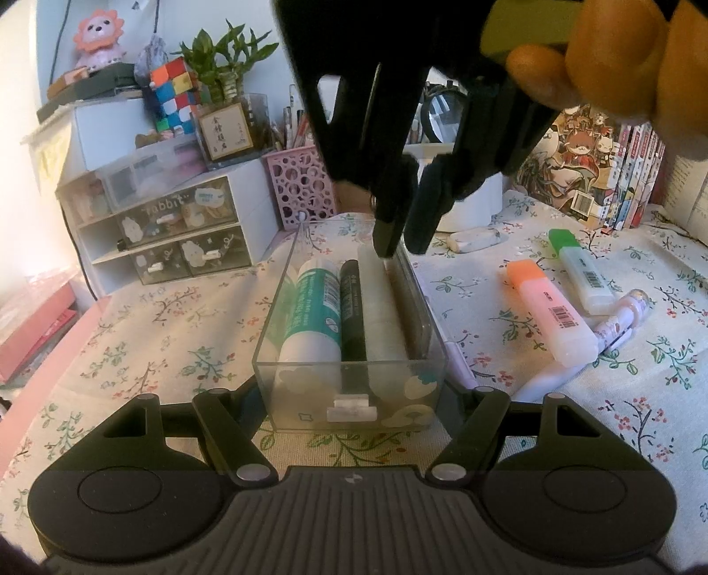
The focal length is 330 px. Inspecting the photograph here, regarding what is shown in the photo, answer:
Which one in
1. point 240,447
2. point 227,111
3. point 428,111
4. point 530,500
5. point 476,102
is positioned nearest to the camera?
point 530,500

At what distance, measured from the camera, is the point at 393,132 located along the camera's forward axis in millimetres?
100

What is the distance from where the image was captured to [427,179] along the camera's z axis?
0.452 feet

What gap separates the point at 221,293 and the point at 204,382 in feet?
0.361

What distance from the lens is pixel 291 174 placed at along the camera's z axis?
1.175ft

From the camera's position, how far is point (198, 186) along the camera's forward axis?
10.48 inches

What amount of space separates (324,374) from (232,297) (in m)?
0.182

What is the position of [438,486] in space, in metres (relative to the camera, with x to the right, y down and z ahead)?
(0.017, 0.037, 0.056)

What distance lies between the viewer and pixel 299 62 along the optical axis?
0.234 feet

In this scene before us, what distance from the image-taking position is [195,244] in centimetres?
29.7

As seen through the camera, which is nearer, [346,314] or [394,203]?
[394,203]

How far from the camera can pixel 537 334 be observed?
17.3 cm

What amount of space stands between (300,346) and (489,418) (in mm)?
78

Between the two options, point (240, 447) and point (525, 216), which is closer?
point (240, 447)

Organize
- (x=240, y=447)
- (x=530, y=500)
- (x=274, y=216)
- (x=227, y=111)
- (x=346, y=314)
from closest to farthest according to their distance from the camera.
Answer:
(x=530, y=500), (x=240, y=447), (x=346, y=314), (x=227, y=111), (x=274, y=216)

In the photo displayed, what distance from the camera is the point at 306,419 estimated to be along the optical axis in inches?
4.77

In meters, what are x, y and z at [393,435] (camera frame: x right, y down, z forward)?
(0.018, 0.061, 0.138)

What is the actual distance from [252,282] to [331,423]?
7.38 inches

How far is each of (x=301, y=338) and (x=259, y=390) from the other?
3.0cm

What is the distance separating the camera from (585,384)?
134mm

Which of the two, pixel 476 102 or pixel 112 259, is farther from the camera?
pixel 112 259

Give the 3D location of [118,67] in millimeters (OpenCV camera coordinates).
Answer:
(-282, -278, 246)
